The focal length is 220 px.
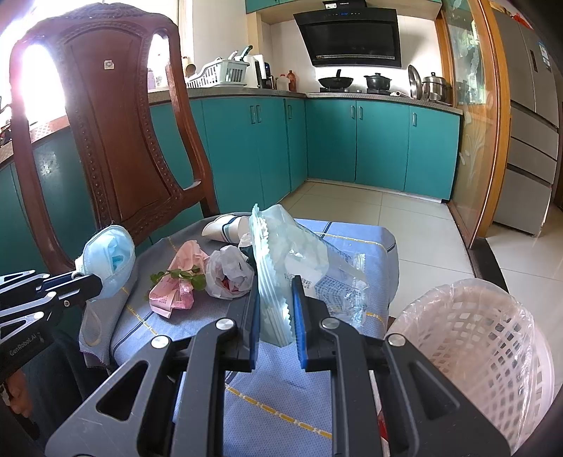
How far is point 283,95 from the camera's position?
124.0 cm

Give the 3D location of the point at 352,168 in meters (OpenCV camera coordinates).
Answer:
(0.613, -0.496, 1.684)

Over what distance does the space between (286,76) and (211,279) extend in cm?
229.0

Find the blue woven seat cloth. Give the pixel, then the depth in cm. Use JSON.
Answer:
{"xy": [282, 397], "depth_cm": 16.4}

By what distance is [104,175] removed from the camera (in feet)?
0.874

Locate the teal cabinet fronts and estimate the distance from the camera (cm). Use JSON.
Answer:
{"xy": [380, 144], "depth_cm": 147.4}

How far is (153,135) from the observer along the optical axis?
347 millimetres

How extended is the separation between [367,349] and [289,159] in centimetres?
154.2

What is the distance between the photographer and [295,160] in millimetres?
1614

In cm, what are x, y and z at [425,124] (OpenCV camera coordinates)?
(110.2, -78.2, 121.5)

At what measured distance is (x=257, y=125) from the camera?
109.2cm

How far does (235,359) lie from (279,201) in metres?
1.465

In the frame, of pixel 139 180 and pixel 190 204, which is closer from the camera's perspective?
pixel 139 180

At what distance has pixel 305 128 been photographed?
166.1cm

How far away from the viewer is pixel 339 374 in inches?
1.99

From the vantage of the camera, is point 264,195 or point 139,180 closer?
point 139,180

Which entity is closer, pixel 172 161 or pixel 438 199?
pixel 172 161

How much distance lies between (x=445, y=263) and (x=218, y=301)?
3.755ft

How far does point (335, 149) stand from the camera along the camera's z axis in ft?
5.479
